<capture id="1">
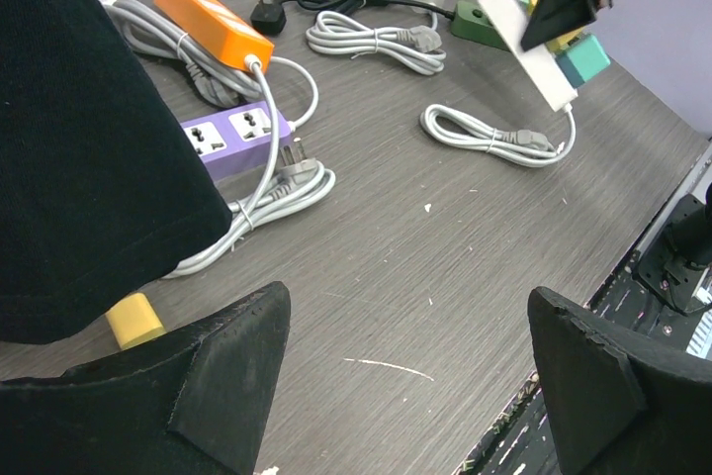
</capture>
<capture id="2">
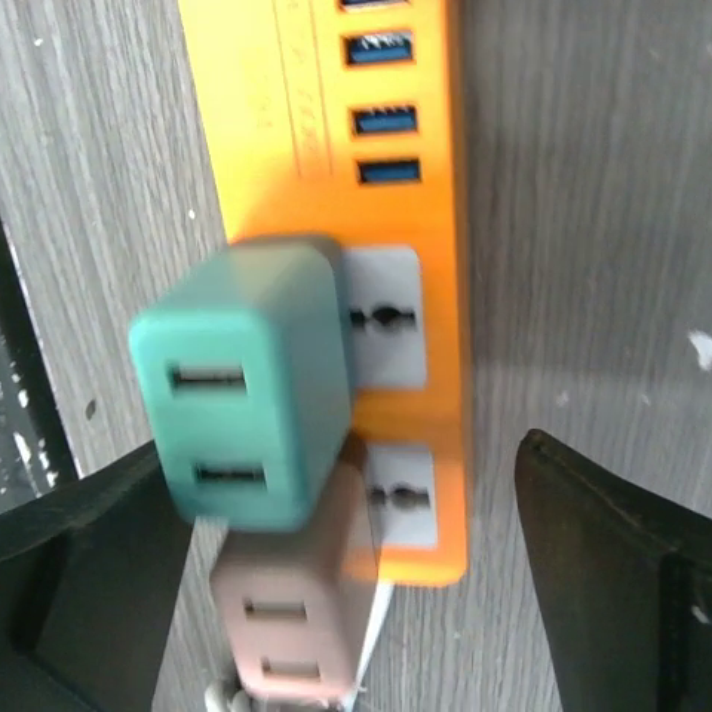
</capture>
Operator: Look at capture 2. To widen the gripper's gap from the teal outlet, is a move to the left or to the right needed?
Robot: Right.
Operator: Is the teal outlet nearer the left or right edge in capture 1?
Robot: Right.
